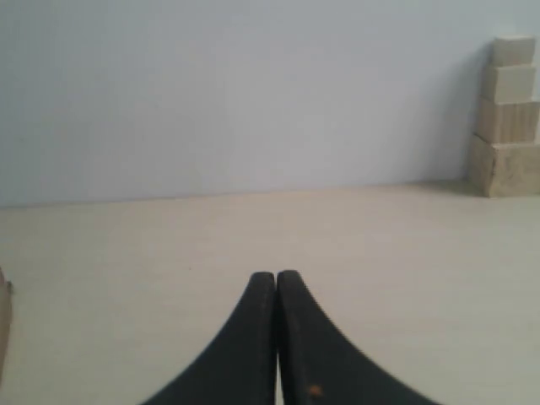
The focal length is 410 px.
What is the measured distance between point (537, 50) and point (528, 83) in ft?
0.197

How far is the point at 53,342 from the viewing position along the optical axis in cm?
41.9

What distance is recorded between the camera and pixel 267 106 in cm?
64.8

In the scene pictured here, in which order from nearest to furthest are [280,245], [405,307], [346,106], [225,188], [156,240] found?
[405,307] → [280,245] → [156,240] → [346,106] → [225,188]

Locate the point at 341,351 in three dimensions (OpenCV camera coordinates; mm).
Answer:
(13, 30, 76)

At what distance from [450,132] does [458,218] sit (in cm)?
15.0

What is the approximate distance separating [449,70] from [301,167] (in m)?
0.262

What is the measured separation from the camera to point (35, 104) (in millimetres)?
665

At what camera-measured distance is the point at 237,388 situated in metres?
0.065

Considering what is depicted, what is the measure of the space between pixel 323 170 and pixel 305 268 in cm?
23.4

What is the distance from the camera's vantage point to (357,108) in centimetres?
64.2

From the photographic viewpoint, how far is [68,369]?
38.5 cm

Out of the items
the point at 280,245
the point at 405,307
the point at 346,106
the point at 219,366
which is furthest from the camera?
the point at 346,106

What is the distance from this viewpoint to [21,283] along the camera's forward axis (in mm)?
519

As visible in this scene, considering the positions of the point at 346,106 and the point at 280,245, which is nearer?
the point at 280,245

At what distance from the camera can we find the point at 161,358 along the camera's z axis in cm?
38.7

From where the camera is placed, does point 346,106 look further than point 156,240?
Yes

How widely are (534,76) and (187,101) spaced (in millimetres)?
494

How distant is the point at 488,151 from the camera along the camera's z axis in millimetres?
603

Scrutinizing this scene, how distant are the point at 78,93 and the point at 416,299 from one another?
1.858 feet

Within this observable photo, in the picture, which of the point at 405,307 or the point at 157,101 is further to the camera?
the point at 157,101

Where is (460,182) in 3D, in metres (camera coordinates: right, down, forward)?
(0.311, -0.006, 0.680)

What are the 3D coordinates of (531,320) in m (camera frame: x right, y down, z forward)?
(0.244, 0.125, 0.390)
